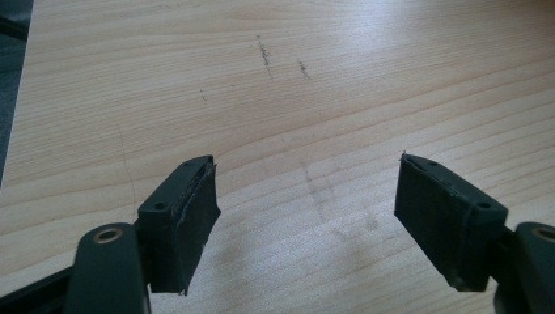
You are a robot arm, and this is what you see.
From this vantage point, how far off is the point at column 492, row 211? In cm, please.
Somewhere near 6.5 cm.
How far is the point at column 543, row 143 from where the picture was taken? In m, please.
It's 0.148 m away.
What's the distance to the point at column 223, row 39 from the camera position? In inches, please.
It's roughly 7.3 in from the lens.
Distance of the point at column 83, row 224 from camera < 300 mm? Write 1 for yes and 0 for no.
1
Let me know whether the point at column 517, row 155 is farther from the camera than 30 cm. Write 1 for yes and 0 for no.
0
